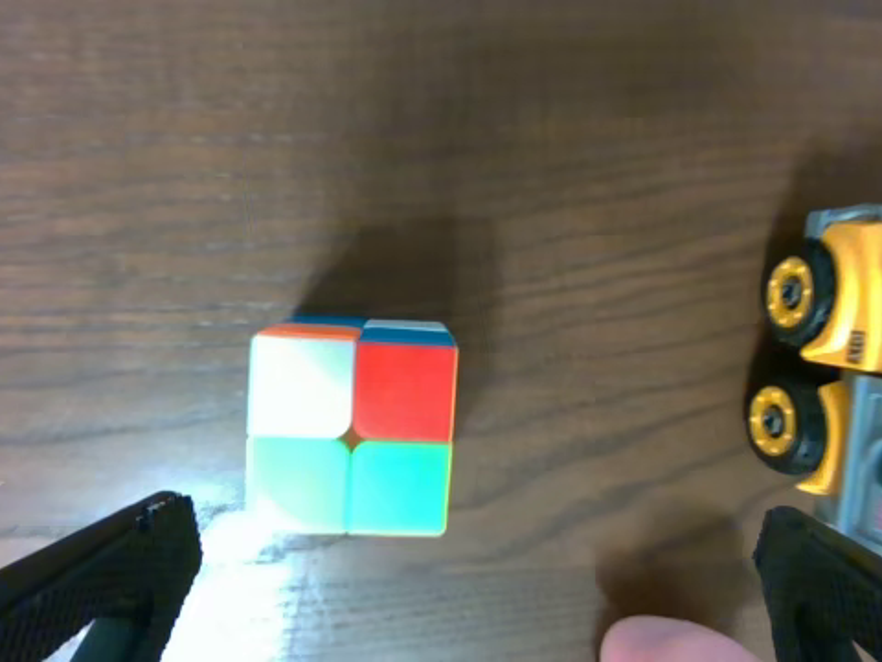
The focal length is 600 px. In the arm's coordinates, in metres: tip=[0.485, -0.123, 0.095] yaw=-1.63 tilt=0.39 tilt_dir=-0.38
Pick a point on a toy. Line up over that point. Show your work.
Toy: at (353, 377)
Going straight down, the gripper lands at: (444, 454)
Offset right in the image ≈ -0.022 m
Offset up in the image ≈ 0.019 m
Image right, in the arm's axes = (cos(yaw), sin(yaw)) = (cos(-1.63), sin(-1.63)) = (-0.059, -0.998)
Image up, in the arm's axes = (-sin(yaw), cos(yaw)) = (0.998, -0.059)
Move = offset right * image right + offset up * image up = -0.022 * (-0.059, -0.998) + 0.019 * (0.998, -0.059) = (0.020, 0.021) m
New position = tip + move = (0.485, -0.123) + (0.020, 0.021) = (0.505, -0.102) m
Distance to move = sqrt(0.020^2 + 0.021^2) = 0.029 m
Lined up before the move (within 0.02 m)? 0.029 >= 0.02, so no
